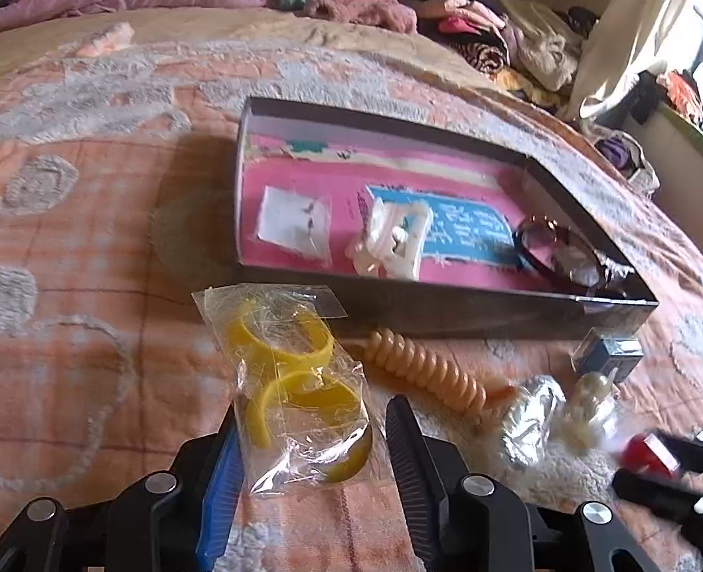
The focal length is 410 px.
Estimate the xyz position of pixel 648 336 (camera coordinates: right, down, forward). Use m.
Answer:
(0.254, 0.038, 0.279)

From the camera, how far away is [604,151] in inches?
52.77

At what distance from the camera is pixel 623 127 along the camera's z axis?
1.583 metres

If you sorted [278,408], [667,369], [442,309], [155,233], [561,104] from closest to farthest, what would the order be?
[278,408] → [442,309] → [155,233] → [667,369] → [561,104]

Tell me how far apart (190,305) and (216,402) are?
0.177ft

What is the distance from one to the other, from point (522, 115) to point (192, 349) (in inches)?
29.96

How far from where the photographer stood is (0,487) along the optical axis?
9.8 centimetres

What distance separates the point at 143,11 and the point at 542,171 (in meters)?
1.236

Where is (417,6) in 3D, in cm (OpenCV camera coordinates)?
(32.5, -125.9, 152.3)

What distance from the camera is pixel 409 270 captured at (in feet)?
0.665

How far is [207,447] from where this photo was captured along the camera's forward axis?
0.287 feet

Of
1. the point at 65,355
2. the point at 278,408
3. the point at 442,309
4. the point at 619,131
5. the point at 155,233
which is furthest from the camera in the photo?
the point at 619,131

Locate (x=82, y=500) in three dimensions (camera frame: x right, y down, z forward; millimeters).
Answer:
(-96, 77, 109)

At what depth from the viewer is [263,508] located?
131mm

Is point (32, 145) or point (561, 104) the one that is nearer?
point (32, 145)

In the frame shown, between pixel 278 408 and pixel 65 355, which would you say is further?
pixel 65 355

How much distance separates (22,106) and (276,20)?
2.971 ft

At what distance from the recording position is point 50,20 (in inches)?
32.98

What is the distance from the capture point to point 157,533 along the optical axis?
0.191ft

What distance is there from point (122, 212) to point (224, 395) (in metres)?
0.144

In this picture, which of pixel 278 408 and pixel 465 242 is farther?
pixel 465 242

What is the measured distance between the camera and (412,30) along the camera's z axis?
1284 millimetres

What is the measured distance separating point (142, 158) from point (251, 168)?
0.277 ft
